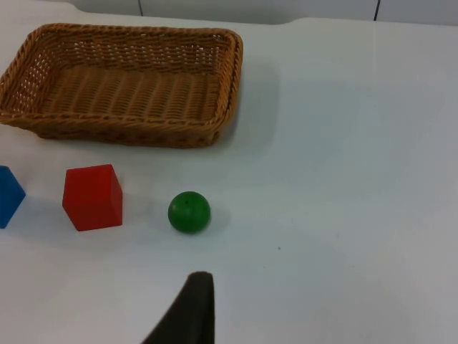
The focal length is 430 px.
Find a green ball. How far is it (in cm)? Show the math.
Location: (189, 211)
Opposite edges: (167, 212), (210, 212)
Apparent span = 210 - 167 = 43 px
Real span ≈ 4.4 cm
Distance from the camera = focal length * real span / apparent span = 430 * 4.4 / 43 = 44.0 cm
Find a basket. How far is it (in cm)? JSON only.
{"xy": [122, 87], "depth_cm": 60.5}
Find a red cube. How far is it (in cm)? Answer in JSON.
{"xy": [92, 198], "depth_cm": 43.4}
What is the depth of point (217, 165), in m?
0.520
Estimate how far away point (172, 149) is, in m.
0.542
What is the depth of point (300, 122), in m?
0.560
